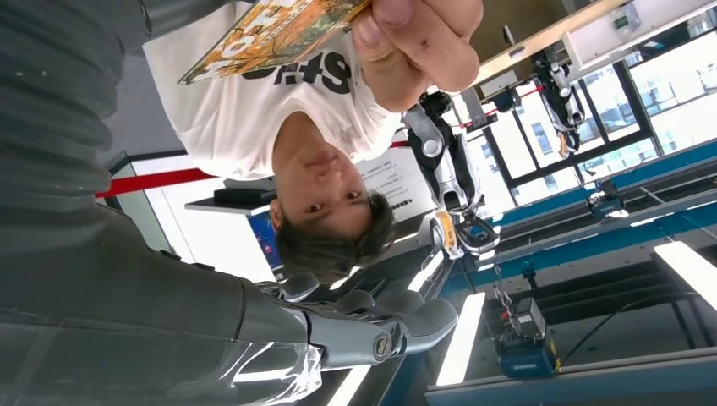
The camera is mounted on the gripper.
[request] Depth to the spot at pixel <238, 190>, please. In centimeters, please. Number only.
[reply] 132.6
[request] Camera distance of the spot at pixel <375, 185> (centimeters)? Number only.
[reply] 736.5
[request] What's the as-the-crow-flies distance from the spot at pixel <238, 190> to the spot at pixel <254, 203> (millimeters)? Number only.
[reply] 115
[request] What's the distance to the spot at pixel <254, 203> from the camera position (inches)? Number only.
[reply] 49.6
